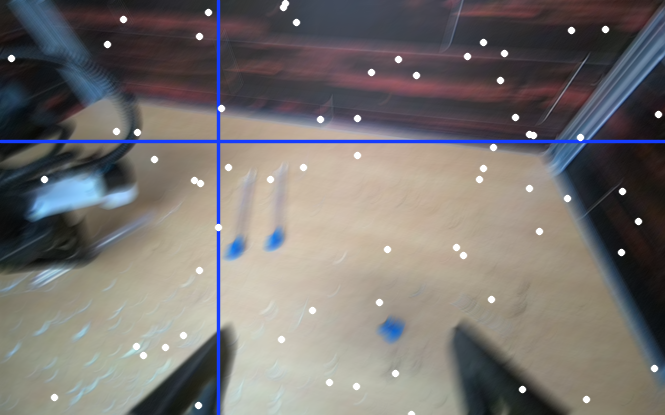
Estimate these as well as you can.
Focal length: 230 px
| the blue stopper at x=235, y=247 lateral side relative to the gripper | left |
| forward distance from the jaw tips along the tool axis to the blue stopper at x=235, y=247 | 20.5 cm |
